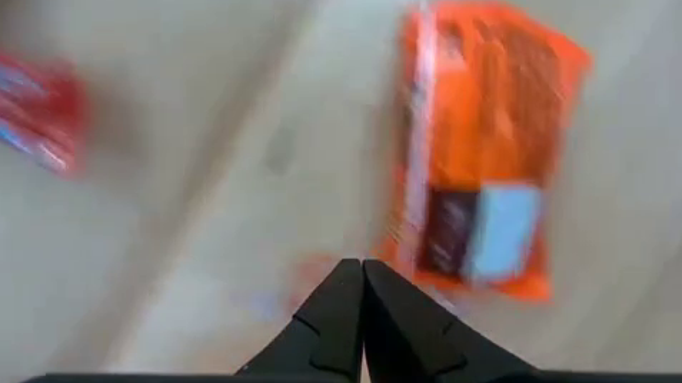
Now determine: the spot at (122,30) or the spot at (432,343), which is farther from the camera? the spot at (122,30)
Is the spot at (545,219) set back farther from the camera than the spot at (56,155)? yes
What distance is the spot at (93,353) from the camera at? 13.1 centimetres
What distance is the spot at (615,30) from the camera at? 13.7 centimetres
Are the camera and the spot at (379,307) separated by more than 4 centimetres? yes
